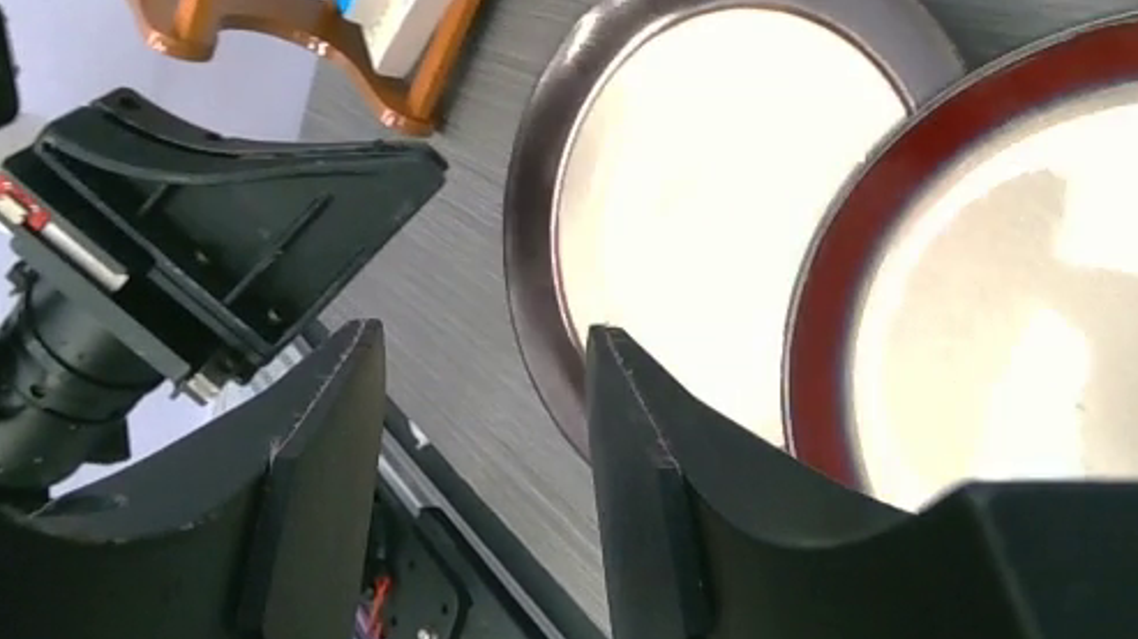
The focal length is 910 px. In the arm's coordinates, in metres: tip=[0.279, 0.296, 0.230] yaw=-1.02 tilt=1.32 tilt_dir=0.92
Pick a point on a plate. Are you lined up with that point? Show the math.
Plate: pixel (702, 114)
Where the gripper would land, going straight down: (1035, 401)
Gap right in the picture ≈ -0.122 m
Gap up in the picture ≈ 0.130 m
Picture right, in the arm's axes = (cos(yaw), sin(yaw)) = (cos(-1.02), sin(-1.02)) = (0.523, -0.852)
Picture up, in the arm's axes = (-sin(yaw), cos(yaw)) = (0.852, 0.523)
Move = gap right × picture right + gap up × picture up = -0.122 × (0.523, -0.852) + 0.130 × (0.852, 0.523) = (0.047, 0.172) m
Target = tip + move = (0.279, 0.296) + (0.047, 0.172) = (0.326, 0.468) m
Length of the move = √(0.047² + 0.172²) = 0.178 m
Lined up (within 0.02 m)? 0.178 ≥ 0.02, so no
